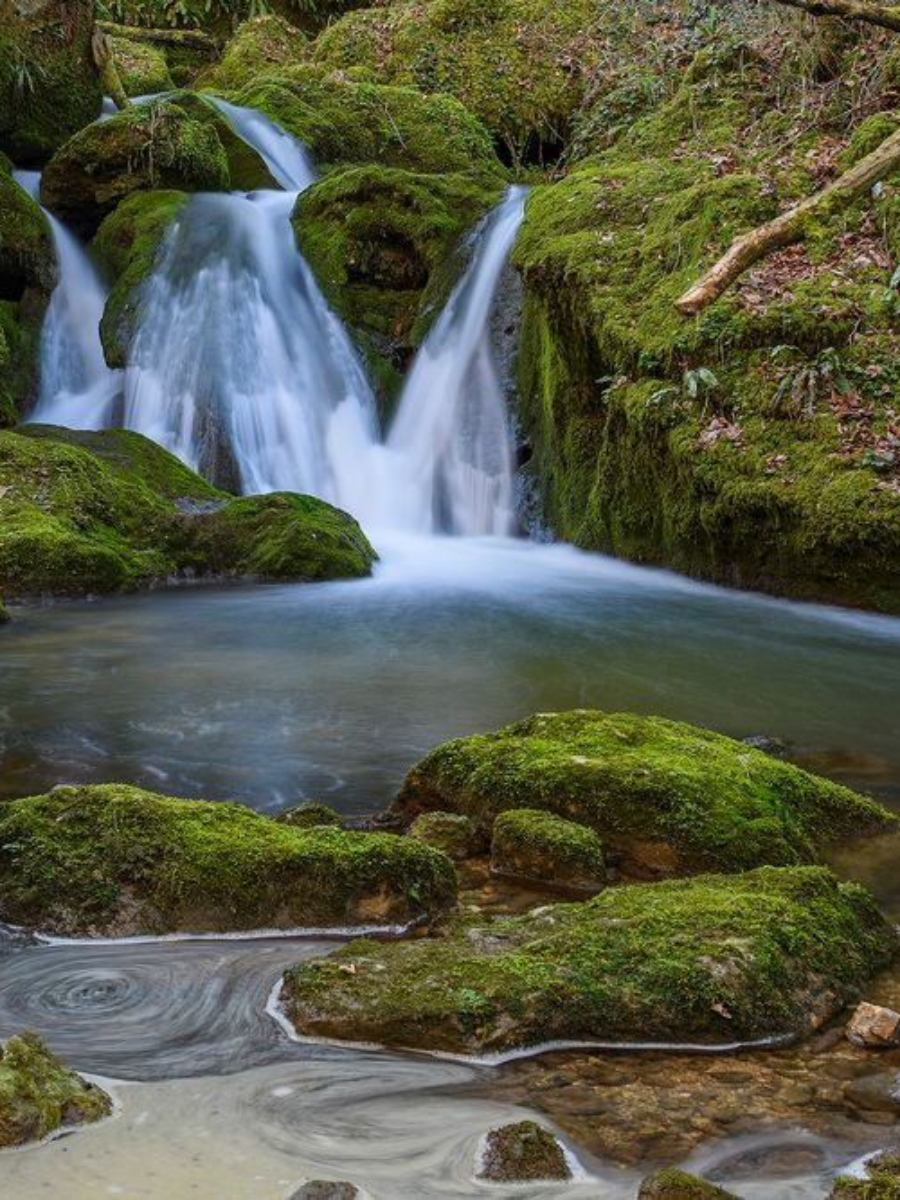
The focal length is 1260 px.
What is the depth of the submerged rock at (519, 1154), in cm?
285.9
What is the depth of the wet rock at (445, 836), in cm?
498.6
